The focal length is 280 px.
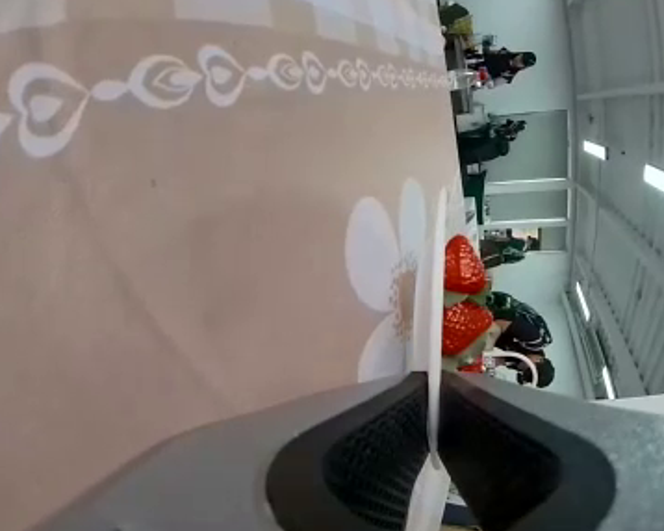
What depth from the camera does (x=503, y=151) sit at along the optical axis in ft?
11.378

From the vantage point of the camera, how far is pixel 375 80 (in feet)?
0.537

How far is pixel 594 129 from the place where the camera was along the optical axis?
283.9cm

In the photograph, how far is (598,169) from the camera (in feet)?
10.106

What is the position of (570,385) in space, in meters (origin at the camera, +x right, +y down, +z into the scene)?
(3.692, 2.153, 3.317)

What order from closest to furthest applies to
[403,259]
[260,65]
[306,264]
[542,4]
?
1. [260,65]
2. [306,264]
3. [403,259]
4. [542,4]

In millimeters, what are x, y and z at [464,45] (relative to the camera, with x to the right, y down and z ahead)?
(1177, -2249, 2098)

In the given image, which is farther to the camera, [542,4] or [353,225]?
[542,4]

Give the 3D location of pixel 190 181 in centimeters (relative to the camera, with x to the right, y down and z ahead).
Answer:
(-4.1, -2.3, 7.9)

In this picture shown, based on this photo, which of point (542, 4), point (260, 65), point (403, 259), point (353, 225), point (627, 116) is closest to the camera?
point (260, 65)

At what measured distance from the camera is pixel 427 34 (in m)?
0.254

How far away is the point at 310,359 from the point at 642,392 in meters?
4.513

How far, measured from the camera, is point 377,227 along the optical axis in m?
0.173

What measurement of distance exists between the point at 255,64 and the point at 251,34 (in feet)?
0.038

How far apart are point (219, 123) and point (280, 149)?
0.027m

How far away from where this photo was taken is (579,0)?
2078 mm

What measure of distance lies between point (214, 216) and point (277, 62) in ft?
0.216

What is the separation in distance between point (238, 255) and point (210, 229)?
1.3 cm

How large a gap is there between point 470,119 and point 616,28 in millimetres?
3022

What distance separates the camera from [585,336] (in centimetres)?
337.0

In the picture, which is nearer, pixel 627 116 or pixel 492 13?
pixel 627 116

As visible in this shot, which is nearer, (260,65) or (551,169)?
(260,65)

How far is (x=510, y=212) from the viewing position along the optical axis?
442.4 centimetres
